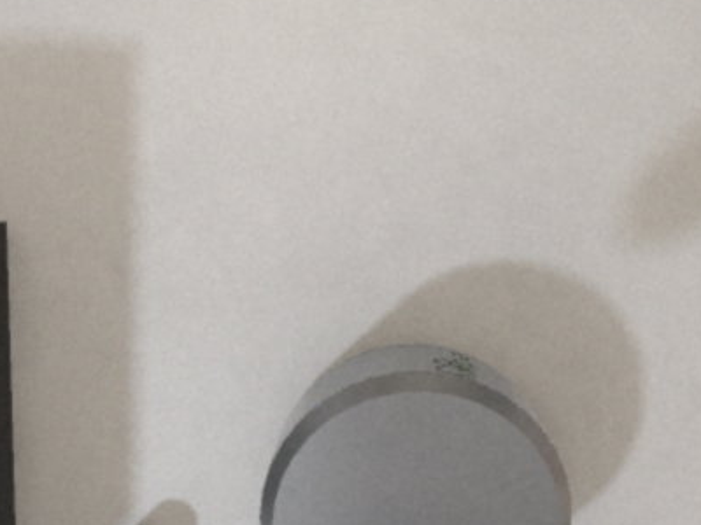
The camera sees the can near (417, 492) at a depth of 7.8 in.
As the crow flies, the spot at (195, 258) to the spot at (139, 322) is 1.0 in.
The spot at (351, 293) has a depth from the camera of 8.8 in.
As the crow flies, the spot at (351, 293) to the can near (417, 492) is 2.4 in.
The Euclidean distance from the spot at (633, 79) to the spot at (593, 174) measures 1.1 in.
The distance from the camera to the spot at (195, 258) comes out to 8.8 in.
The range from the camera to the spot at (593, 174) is 8.5 in.
